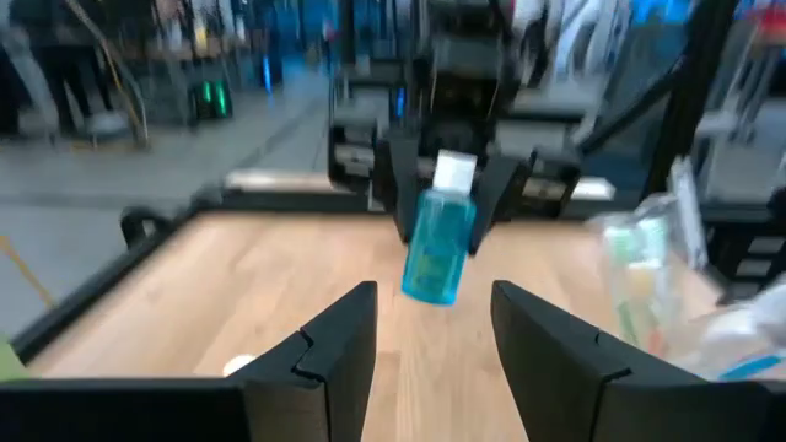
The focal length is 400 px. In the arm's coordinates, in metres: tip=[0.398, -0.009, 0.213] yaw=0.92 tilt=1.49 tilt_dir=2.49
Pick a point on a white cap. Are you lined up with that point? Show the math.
White cap: at (455, 172)
Going straight down, the gripper lands: below the image
Offset right in the image ≈ 0.024 m
Offset up in the image ≈ 0.132 m
Image right, in the arm's axes = (cos(yaw), sin(yaw)) = (cos(0.92), sin(0.92)) = (0.606, 0.796)
Image up, in the arm's axes = (-sin(yaw), cos(yaw)) = (-0.796, 0.606)
Move = offset right · image right + offset up · image up = 0.024 · (0.606, 0.796) + 0.132 · (-0.796, 0.606) = (-0.091, 0.099) m
New position = tip + move = (0.398, -0.009) + (-0.091, 0.099) = (0.307, 0.090) m
Distance to move = √((-0.091)² + 0.099²) = 0.134 m
Lined up (within 0.02 m)? 0.134 ≥ 0.02, so no
